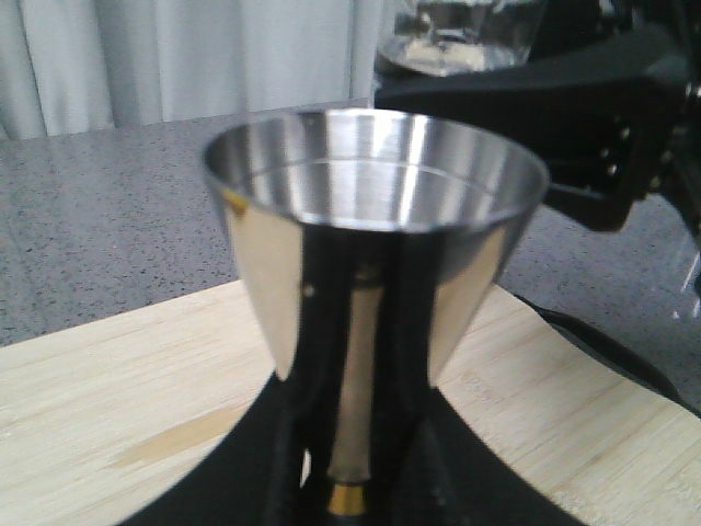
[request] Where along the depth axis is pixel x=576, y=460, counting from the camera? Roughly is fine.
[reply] roughly 21 cm
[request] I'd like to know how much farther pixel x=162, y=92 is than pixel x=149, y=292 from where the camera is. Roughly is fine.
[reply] roughly 25 cm
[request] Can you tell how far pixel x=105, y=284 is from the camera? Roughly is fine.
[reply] roughly 31 cm
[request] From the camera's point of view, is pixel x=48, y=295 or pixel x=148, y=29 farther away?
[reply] pixel x=148, y=29
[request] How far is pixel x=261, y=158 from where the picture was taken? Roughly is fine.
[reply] roughly 9 cm
